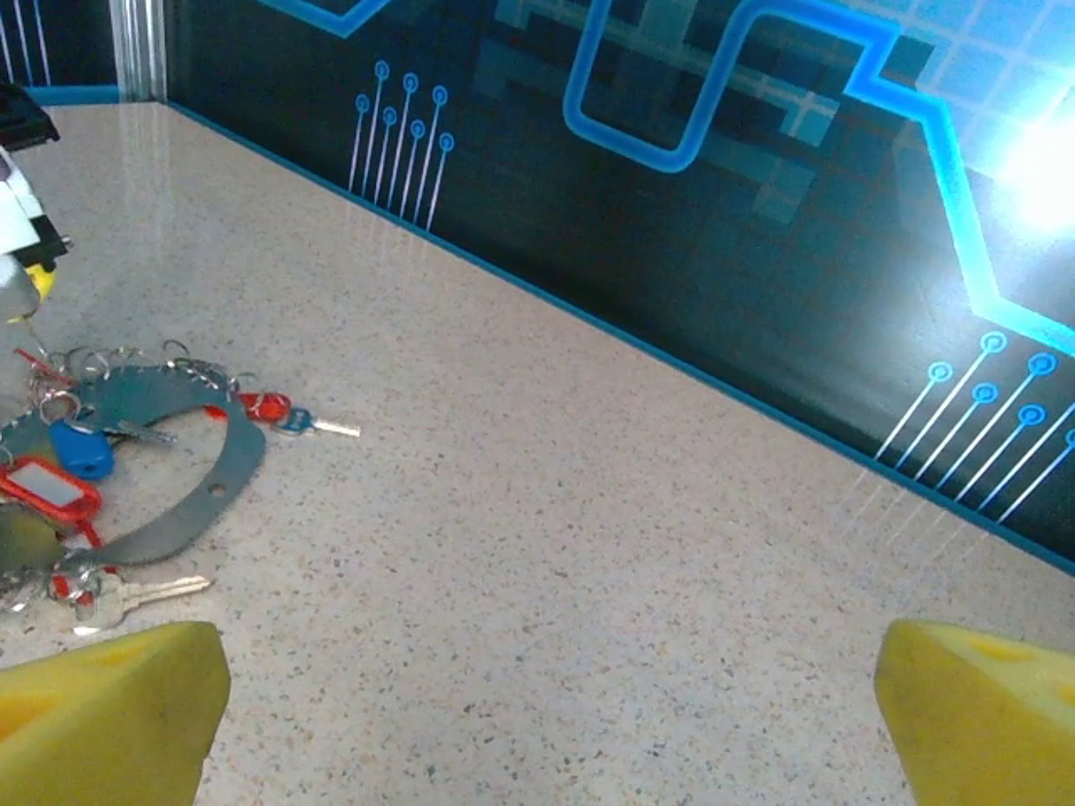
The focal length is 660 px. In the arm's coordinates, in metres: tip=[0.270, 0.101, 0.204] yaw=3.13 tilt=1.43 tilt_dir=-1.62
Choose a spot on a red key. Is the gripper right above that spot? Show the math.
Red key: at (266, 407)
Where the gripper would land: below the picture
Error right in the picture: about -0.124 m
Error up in the picture: about 0.273 m
Picture right, in the arm's axes = (cos(yaw), sin(yaw)) = (cos(3.13), sin(3.13)) = (-1.000, 0.012)
Picture up, in the arm's axes = (-sin(yaw), cos(yaw)) = (-0.012, -1.000)
Move = error right * picture right + error up * picture up = -0.124 * (-1.000, 0.012) + 0.273 * (-0.012, -1.000) = (0.121, -0.274) m
Target = tip + move = (0.270, 0.101) + (0.121, -0.274) = (0.391, -0.173) m
Distance to move = sqrt(0.121^2 + (-0.274)^2) = 0.300 m
Lined up (within 0.02 m)? 0.300 >= 0.02, so no
